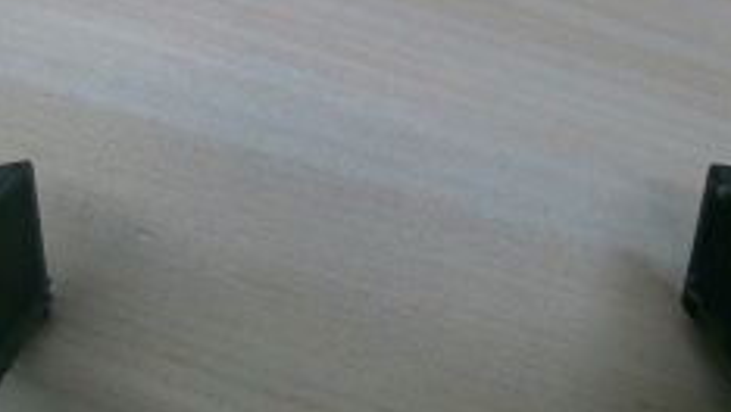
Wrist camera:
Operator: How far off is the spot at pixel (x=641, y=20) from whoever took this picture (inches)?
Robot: Roughly 4.8 inches.
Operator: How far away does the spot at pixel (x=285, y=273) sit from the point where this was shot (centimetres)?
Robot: It's roughly 9.9 centimetres from the lens.
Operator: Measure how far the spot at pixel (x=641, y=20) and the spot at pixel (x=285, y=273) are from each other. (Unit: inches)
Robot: Roughly 3.0 inches.
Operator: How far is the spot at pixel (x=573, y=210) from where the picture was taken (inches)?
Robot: The camera is 4.2 inches from the spot at pixel (x=573, y=210).
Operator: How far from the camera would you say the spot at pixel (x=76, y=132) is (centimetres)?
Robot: 10.5 centimetres or so.
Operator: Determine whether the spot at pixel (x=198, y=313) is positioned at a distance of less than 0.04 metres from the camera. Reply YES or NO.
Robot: NO
